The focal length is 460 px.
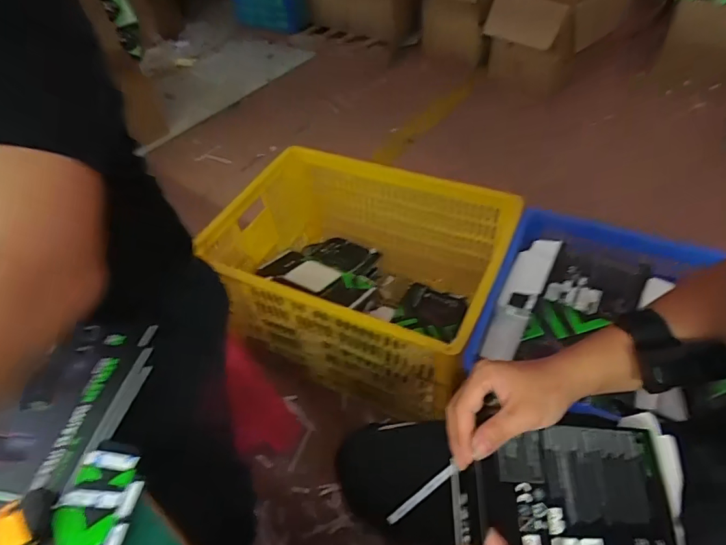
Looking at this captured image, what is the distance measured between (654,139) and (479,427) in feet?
7.77

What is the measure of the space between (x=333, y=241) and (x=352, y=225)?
11.1 cm

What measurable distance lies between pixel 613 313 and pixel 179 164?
1.81 metres

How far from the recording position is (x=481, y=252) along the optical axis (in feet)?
4.22

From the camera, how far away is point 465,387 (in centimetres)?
43.6

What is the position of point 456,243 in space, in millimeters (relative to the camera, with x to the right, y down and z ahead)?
(272, -84, 1325)

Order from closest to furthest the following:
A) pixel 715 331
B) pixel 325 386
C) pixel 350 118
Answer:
pixel 715 331 < pixel 325 386 < pixel 350 118

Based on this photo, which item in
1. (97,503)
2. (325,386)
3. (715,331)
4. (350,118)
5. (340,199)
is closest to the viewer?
(97,503)

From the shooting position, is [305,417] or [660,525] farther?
[305,417]

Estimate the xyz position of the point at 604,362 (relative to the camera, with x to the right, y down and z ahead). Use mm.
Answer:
(222, 83, 419)

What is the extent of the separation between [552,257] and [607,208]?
64.19 inches

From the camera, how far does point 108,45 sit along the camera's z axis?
5.801 feet

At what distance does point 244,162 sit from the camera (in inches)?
79.79

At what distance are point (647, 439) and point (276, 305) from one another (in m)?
0.78

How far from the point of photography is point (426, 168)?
278.4cm

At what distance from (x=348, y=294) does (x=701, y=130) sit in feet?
6.33

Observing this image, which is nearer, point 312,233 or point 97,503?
point 97,503

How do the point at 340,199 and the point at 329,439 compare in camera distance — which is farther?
the point at 340,199

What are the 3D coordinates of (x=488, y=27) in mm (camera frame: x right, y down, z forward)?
(603, -1178, 2189)

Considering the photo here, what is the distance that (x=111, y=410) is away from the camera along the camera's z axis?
438 mm

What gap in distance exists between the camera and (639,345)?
0.42 meters

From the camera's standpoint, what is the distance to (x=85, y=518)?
0.37 m

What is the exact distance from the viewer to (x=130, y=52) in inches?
74.02
